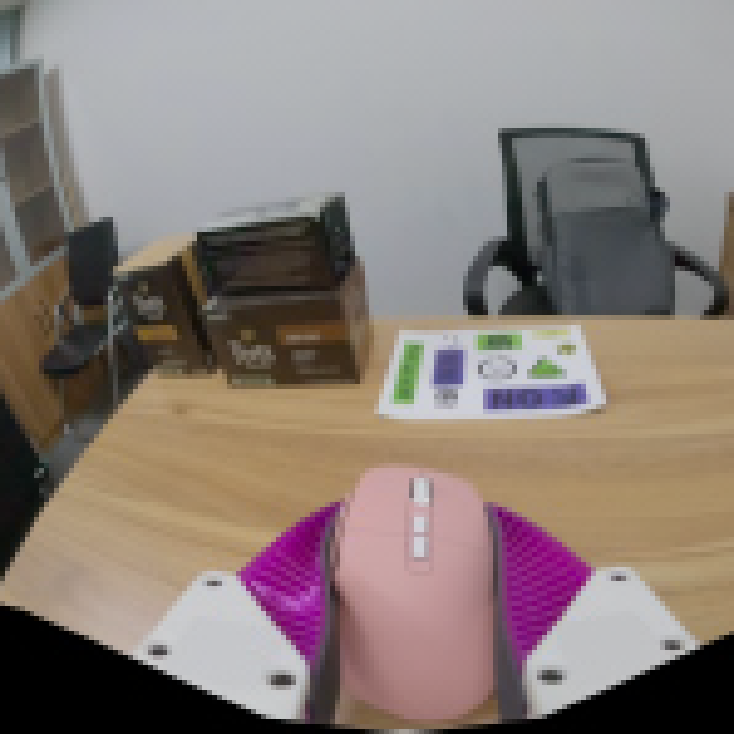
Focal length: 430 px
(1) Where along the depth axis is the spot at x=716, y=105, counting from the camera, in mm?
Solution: Looks like 868 mm.
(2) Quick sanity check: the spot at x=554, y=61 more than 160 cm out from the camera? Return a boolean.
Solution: False
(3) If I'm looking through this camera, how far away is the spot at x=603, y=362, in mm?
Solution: The spot at x=603, y=362 sits about 383 mm away.
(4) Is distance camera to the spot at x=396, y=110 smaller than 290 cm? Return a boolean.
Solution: True
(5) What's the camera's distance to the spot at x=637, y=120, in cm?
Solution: Around 103.8 cm.
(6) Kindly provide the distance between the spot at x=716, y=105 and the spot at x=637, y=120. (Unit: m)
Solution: It's about 0.343 m.
